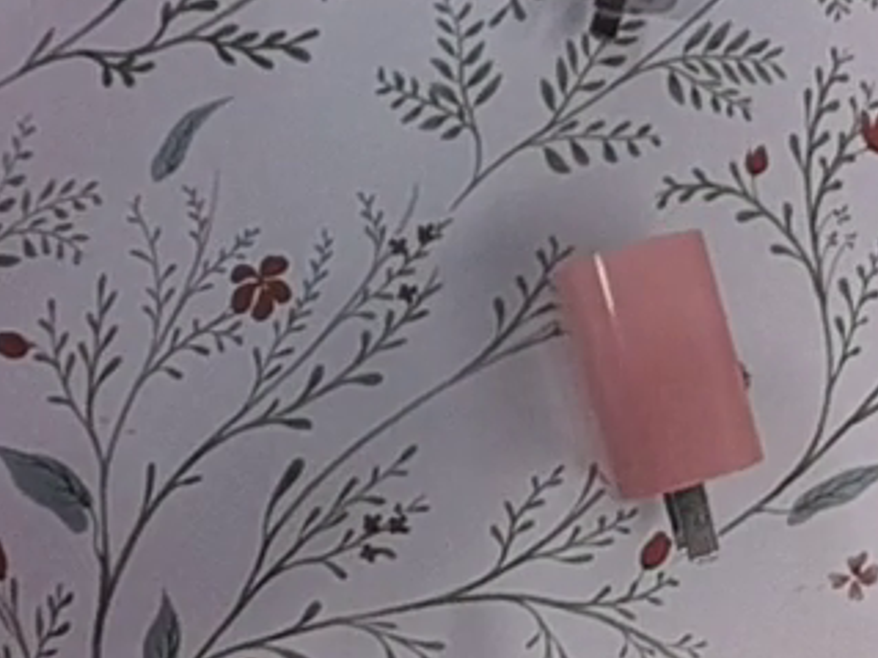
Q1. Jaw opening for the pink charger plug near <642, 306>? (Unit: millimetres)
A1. 25 mm

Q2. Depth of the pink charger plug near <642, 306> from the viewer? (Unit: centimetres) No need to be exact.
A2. 15 cm

